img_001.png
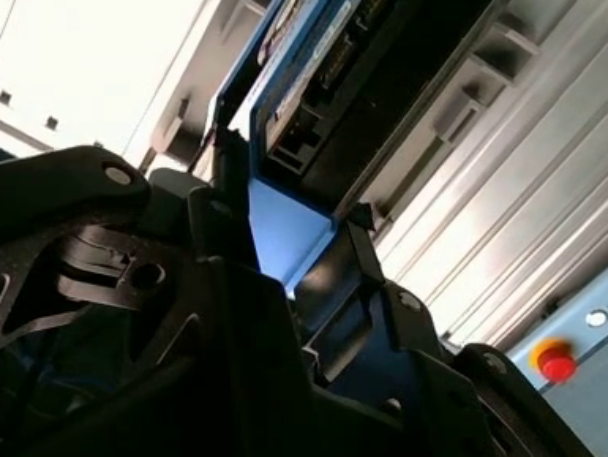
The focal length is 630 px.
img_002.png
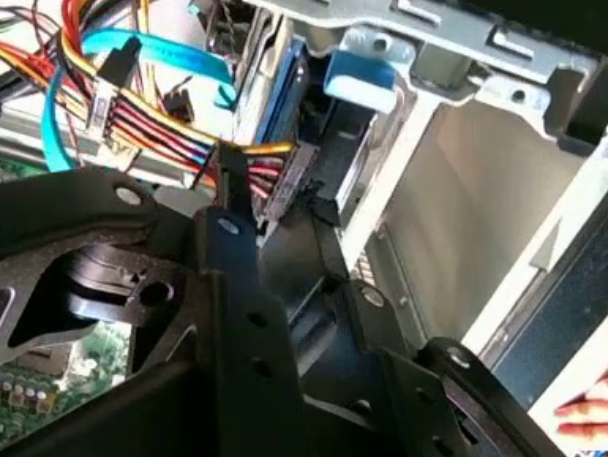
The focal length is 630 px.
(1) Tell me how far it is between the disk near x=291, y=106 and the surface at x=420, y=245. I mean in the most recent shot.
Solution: 14.3 centimeters.
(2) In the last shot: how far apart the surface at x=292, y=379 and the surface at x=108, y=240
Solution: 4.0 centimeters.
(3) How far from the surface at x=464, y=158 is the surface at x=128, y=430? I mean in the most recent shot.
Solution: 22.3 centimeters.
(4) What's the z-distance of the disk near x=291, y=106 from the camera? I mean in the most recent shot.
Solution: 16.1 centimeters.
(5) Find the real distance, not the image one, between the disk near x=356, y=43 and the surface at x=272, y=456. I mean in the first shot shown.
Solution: 9.7 centimeters.
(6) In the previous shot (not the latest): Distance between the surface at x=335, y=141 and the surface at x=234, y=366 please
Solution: 7.8 centimeters.
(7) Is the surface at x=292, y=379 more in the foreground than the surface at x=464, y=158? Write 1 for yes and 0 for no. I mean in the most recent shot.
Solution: 1
